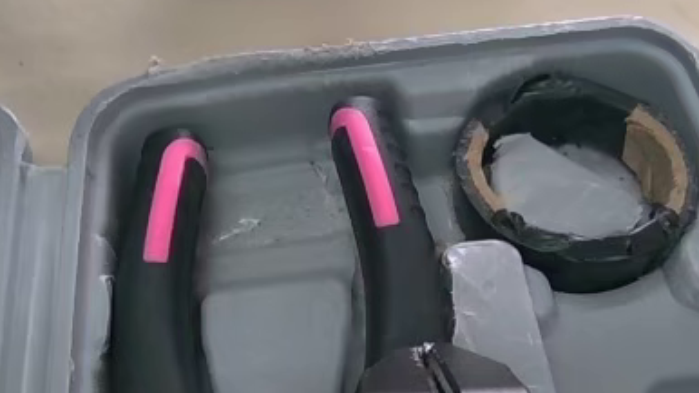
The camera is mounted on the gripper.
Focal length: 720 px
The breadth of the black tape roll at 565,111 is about 4.3cm.
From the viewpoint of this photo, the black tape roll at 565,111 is 13.9cm away.
